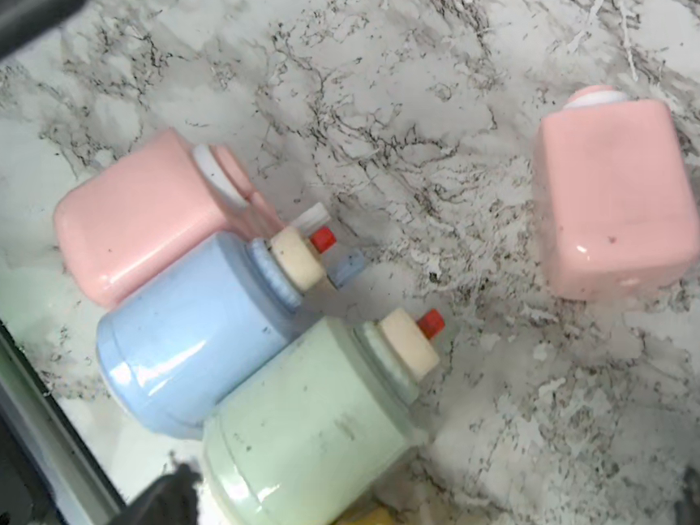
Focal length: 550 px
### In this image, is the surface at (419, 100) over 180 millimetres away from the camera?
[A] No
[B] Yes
B

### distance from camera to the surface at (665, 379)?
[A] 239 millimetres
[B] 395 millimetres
A

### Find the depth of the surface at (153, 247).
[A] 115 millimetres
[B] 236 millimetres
B

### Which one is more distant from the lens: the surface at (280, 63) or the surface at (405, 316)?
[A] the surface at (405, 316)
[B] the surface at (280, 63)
B

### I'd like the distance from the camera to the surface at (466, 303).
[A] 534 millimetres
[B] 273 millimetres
B

